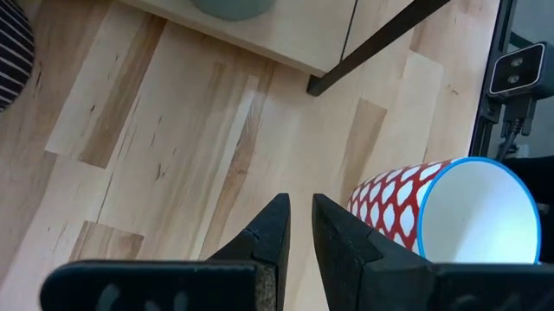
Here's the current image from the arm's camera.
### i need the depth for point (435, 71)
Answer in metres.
It's roughly 0.289 m from the lens.

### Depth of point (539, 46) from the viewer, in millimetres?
257 mm, roughly.

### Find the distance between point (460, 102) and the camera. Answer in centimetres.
Estimated at 29.3 cm.

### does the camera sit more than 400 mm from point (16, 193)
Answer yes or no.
no

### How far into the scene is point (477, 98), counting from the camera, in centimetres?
It's about 29.8 cm away.

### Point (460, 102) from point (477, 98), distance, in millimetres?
Roughly 23 mm.

